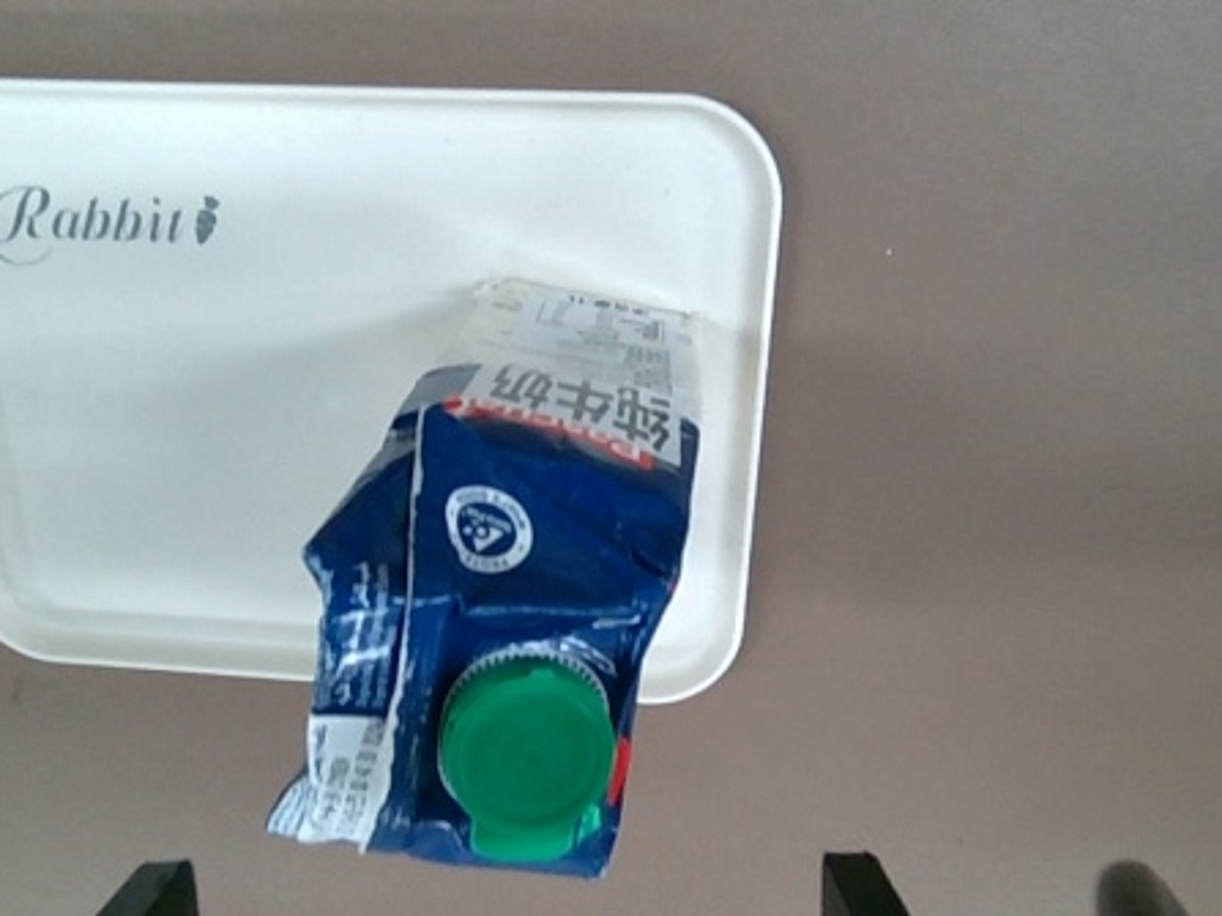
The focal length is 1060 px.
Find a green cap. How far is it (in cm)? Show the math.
Location: (528, 742)
Endpoints: (527, 654), (527, 859)
Size in the image = 859 - 654 = 205 px
Physical size ~ 3.8 cm
Distance = focal length * physical size / size in the image = 1060 * 3.8 / 205 = 19.6 cm
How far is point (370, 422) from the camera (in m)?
0.384
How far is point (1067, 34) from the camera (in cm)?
32.1
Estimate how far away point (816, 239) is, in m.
0.350
